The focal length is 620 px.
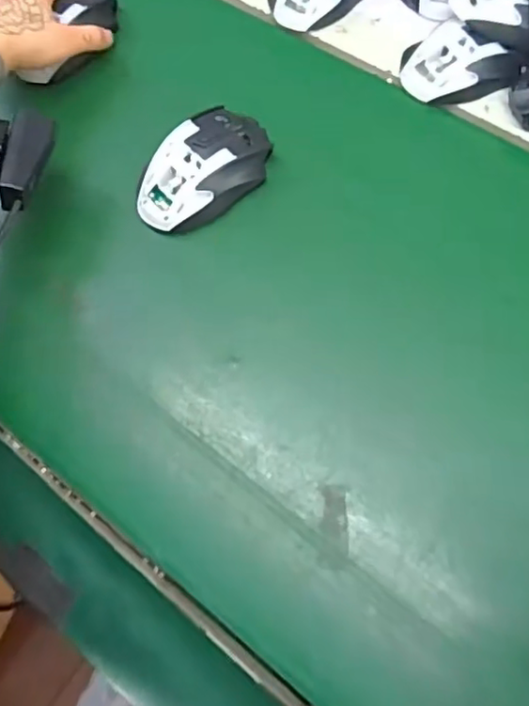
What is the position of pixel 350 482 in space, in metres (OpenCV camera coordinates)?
(0.053, 0.072, 0.416)

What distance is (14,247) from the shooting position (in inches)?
18.83

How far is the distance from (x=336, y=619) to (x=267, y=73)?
16.24 inches

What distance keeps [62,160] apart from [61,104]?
5.6cm

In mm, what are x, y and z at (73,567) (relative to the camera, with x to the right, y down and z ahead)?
(-115, 118, 405)

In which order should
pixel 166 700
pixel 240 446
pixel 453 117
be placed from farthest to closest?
pixel 453 117 → pixel 240 446 → pixel 166 700

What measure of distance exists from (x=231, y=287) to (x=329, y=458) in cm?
13.4

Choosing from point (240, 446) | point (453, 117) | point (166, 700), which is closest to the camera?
point (166, 700)

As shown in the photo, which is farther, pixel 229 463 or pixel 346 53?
pixel 346 53

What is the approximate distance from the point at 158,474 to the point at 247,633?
0.102m

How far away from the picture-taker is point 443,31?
46.9 centimetres

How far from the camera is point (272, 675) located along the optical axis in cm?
38.8

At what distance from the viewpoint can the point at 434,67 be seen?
47.4cm

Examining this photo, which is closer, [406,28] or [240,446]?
[240,446]

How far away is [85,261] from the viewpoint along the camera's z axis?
0.467m

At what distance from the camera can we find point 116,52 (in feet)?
1.701

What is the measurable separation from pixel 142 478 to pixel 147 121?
28.7cm

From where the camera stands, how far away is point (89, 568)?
40.5 centimetres

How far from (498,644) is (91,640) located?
0.747 ft

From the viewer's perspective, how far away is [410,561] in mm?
405

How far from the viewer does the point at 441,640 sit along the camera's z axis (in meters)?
0.394

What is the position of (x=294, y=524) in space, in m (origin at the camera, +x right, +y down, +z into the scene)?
(0.017, 0.094, 0.408)

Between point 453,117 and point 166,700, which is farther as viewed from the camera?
point 453,117
